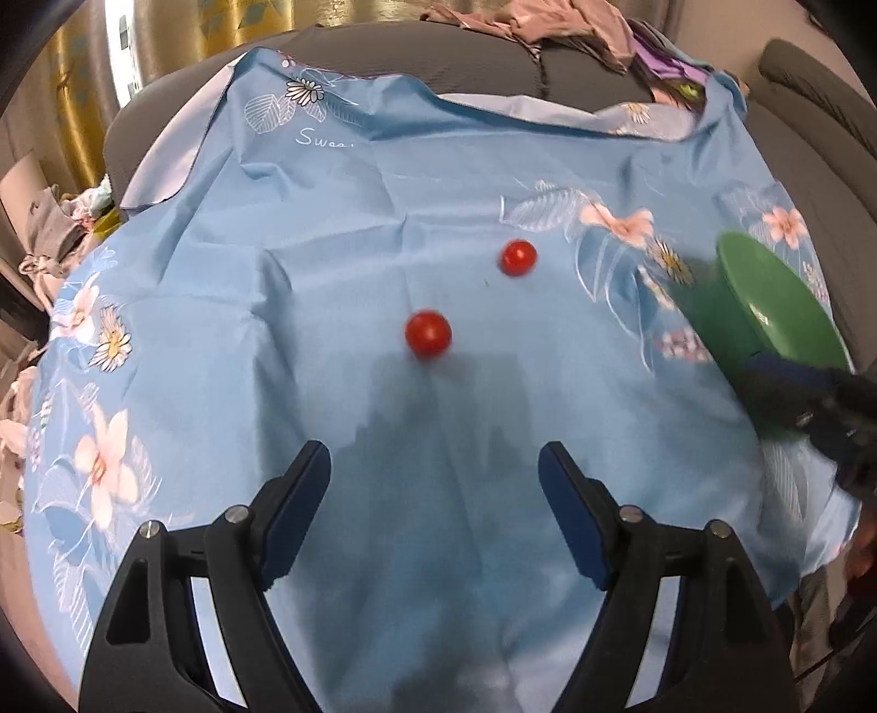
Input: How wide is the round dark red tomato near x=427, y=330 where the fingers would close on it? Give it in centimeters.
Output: Approximately 2.7 centimeters.
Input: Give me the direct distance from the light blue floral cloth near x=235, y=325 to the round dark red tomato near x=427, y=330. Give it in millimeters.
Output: About 118 millimeters, straight-line.
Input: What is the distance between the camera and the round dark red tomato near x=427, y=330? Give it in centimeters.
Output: Its depth is about 19.5 centimeters.
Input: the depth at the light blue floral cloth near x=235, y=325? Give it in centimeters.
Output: The depth is 17.6 centimeters.
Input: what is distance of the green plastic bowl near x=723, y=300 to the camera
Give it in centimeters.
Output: 16.2 centimeters, roughly.
